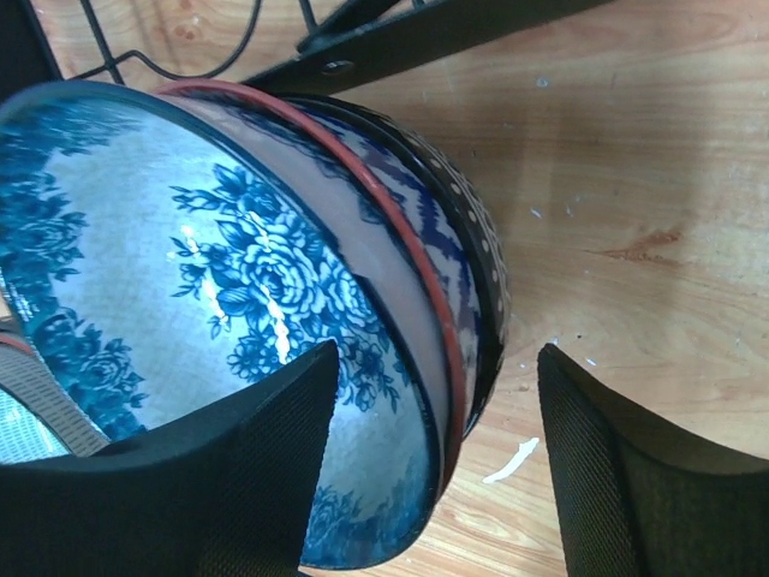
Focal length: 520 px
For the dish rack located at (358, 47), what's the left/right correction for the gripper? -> Left: 1.6 cm.
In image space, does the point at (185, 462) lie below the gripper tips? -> Yes.
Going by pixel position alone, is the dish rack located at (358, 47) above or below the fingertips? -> Above.
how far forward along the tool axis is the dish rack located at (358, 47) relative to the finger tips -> 3.1 cm.
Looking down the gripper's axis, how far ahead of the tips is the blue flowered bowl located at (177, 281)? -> 1.7 cm.
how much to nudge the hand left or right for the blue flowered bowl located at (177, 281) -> Left: 7.7 cm.
